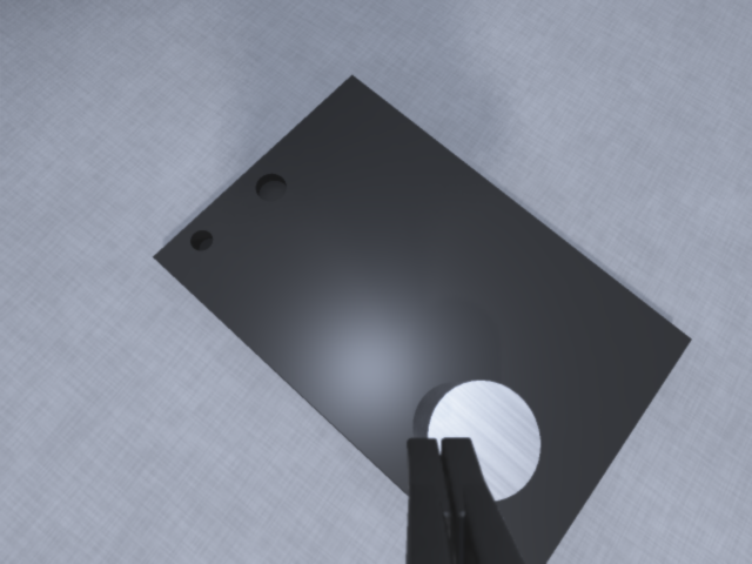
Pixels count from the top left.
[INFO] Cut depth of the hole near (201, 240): 10mm
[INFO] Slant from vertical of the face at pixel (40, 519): 90°
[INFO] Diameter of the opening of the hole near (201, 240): 9mm
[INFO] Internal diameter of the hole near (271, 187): 13mm
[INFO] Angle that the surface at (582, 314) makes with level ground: 0°
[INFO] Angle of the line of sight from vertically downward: 15°
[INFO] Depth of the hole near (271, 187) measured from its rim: 7mm
